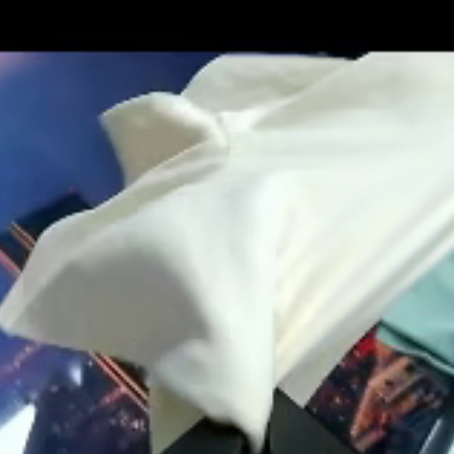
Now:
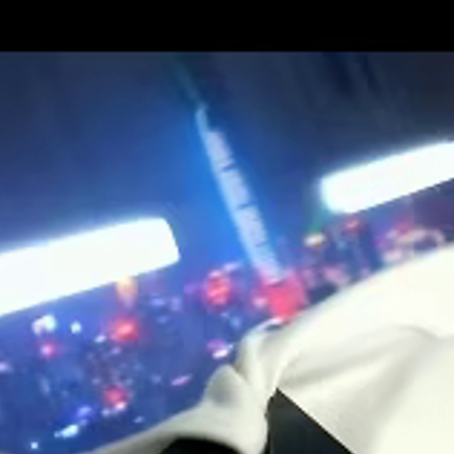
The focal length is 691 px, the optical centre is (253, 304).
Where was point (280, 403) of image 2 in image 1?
on the gripper
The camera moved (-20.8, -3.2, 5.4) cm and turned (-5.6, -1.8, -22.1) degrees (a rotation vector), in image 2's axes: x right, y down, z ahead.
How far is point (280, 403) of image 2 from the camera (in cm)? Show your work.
Match in image 1: it moves with the camera, so can't triangulate
Depth by eye ≈ 15.7 cm
